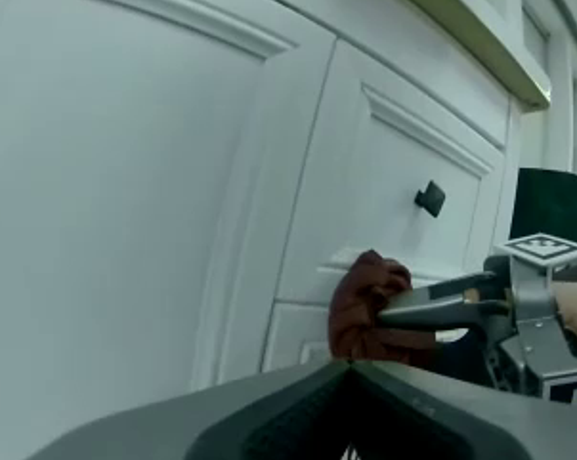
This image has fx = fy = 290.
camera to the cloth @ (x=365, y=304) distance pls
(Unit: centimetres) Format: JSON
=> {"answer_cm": 21}
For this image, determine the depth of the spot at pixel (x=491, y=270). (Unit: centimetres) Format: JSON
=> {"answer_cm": 20}
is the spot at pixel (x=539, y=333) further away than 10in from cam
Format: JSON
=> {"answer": false}
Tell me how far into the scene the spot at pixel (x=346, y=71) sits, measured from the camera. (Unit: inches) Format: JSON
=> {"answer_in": 9}
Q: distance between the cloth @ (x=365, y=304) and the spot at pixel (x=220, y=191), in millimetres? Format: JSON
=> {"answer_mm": 135}
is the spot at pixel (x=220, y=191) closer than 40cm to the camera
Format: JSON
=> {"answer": true}
